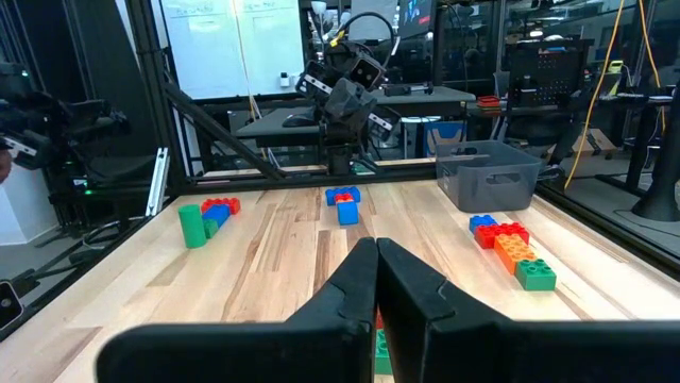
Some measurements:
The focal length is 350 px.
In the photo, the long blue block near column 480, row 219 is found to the right of the gripper.
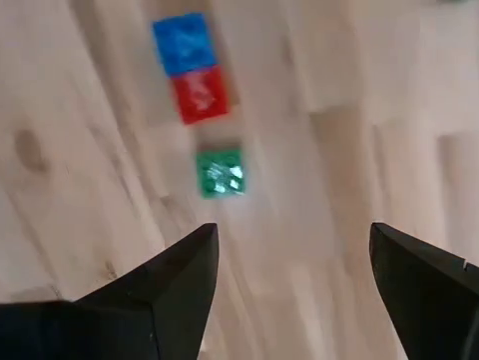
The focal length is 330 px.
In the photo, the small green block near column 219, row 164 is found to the left of the gripper.
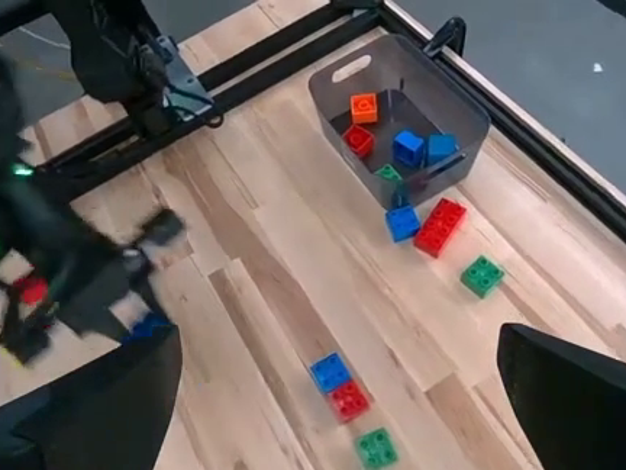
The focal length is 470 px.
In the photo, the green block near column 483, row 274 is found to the right of the gripper.
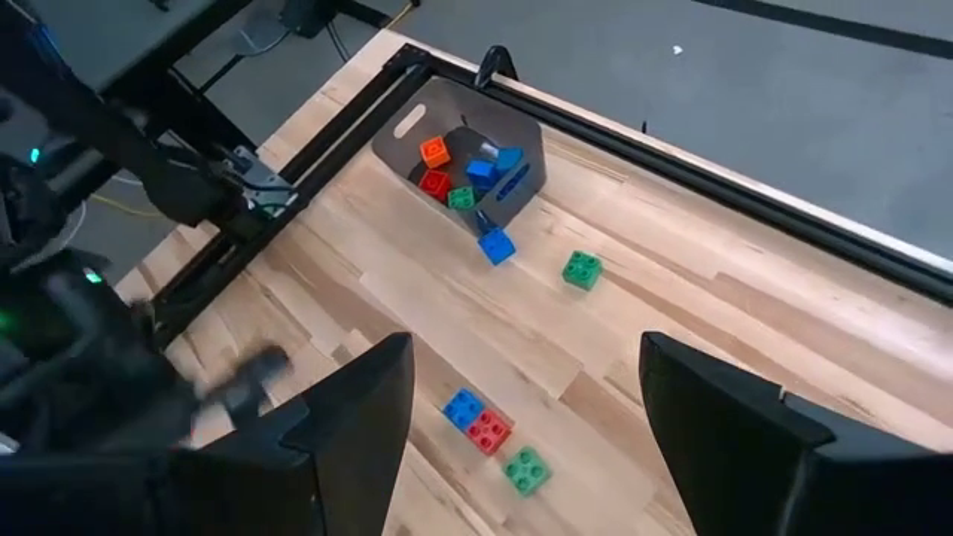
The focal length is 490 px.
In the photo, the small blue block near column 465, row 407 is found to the left of the gripper.
